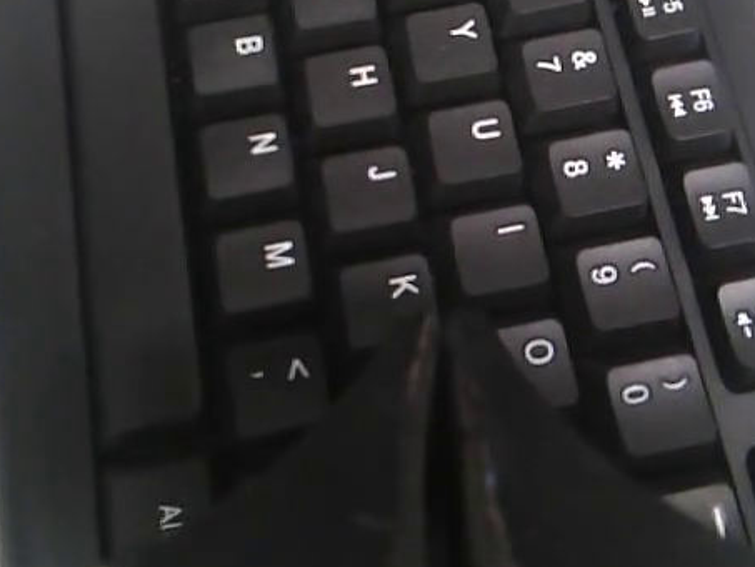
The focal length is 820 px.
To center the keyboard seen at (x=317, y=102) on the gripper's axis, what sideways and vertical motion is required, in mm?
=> 21 millimetres left, 37 millimetres up.
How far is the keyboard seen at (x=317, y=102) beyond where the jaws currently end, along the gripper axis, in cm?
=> 3.7 centimetres.
